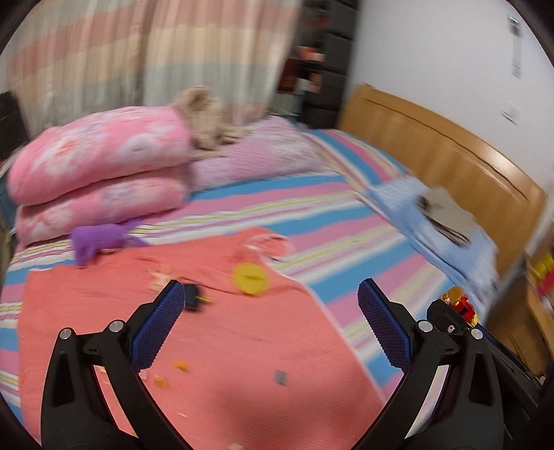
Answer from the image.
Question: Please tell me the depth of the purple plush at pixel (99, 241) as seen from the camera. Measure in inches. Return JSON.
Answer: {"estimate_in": 16.4}

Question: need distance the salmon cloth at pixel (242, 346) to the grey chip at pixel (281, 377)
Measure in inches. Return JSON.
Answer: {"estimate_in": 3.8}

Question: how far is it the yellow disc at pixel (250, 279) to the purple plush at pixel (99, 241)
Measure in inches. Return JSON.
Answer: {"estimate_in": 16.1}

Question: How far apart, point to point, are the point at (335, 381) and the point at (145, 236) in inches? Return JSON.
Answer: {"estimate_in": 23.4}

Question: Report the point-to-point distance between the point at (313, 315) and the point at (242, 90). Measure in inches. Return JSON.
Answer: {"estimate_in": 50.8}

